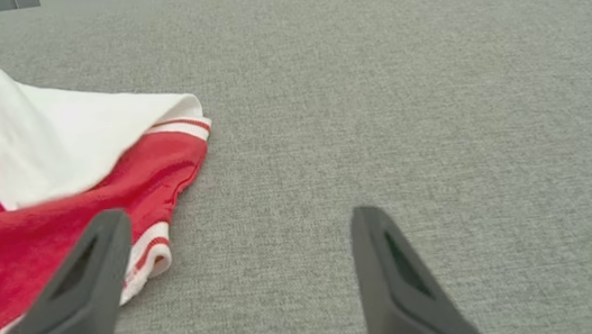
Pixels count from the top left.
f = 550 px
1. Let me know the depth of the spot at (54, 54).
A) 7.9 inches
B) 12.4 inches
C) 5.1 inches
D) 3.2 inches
B)
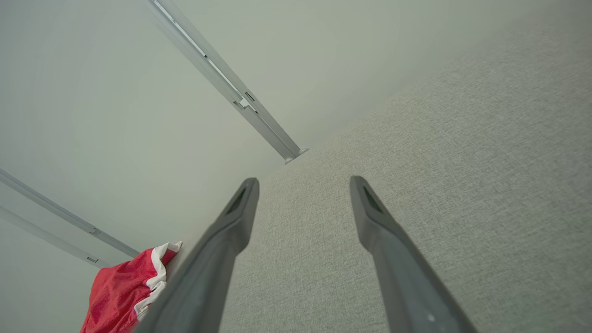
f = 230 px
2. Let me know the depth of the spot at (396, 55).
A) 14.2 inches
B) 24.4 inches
B)
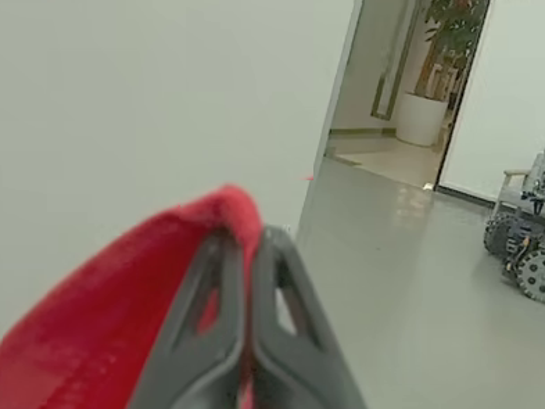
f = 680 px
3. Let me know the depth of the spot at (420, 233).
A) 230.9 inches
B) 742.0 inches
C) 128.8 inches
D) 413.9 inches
C)
